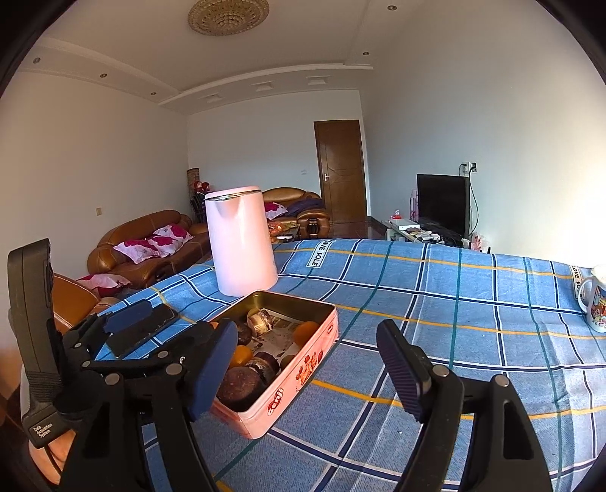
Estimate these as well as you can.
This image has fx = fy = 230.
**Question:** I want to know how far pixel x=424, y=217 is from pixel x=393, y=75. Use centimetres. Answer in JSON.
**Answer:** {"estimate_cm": 195}

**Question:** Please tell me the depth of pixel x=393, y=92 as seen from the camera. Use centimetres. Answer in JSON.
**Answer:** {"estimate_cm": 226}

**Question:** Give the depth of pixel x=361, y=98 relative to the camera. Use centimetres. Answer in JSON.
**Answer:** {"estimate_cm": 358}

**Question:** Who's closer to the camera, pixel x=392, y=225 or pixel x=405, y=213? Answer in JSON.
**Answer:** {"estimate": "pixel x=392, y=225"}

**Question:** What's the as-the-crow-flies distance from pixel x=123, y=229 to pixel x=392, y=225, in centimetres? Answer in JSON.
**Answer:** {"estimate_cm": 300}

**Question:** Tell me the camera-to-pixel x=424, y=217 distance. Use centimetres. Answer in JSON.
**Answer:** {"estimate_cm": 196}

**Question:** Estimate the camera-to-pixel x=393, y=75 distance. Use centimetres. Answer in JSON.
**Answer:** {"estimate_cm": 209}

